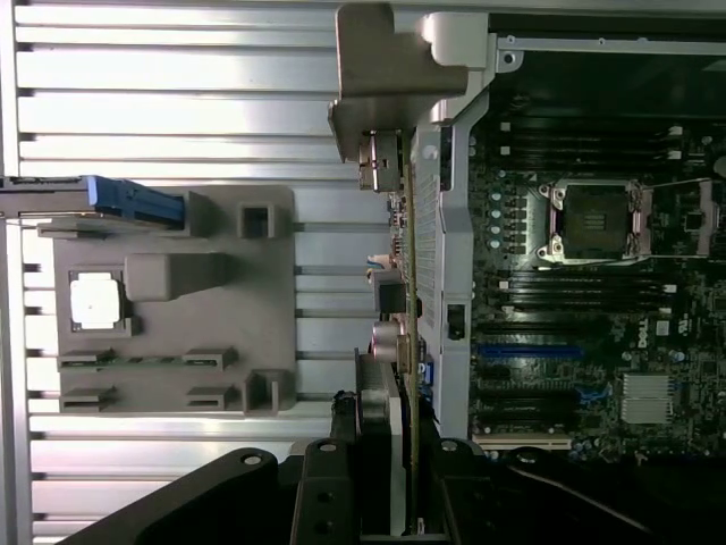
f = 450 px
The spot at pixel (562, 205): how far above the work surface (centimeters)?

It's 1.7 centimeters up.

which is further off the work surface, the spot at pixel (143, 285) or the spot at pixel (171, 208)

The spot at pixel (143, 285) is higher.

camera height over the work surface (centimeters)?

The camera is at 41.1 centimeters.

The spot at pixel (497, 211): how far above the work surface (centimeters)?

It's 2.1 centimeters up.

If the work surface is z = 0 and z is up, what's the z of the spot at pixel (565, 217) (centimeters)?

It's 1.7 centimeters up.

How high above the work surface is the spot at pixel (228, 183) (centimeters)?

It's 0.0 centimeters up.

